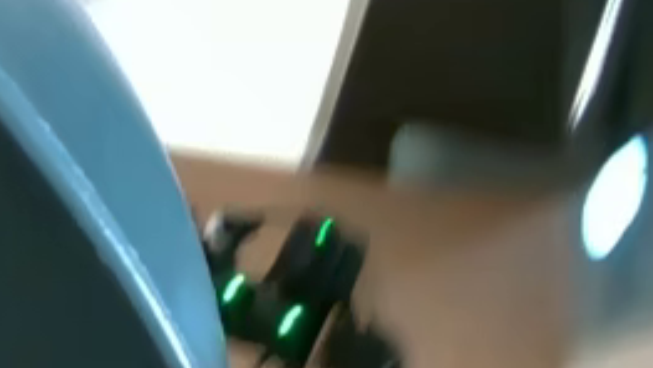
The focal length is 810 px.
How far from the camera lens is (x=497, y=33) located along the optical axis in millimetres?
2801

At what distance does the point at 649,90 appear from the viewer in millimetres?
2479

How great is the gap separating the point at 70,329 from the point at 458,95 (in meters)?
2.834

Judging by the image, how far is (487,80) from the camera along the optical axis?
287.8cm

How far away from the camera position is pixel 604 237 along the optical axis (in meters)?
2.541

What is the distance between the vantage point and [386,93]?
2.875 meters

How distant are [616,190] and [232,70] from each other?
1773 millimetres

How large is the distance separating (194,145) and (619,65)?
1.715 meters

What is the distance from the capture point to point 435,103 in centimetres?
289.9

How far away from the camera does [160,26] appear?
97.1 cm

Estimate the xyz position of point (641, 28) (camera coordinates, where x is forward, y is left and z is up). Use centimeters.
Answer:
(254.8, -93.0, 46.6)

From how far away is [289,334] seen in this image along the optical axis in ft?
2.069

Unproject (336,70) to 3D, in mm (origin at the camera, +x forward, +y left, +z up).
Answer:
(1071, -9, 148)

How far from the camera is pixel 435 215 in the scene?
8.950ft

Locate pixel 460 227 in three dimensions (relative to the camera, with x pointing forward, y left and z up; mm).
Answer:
(2722, -425, -141)
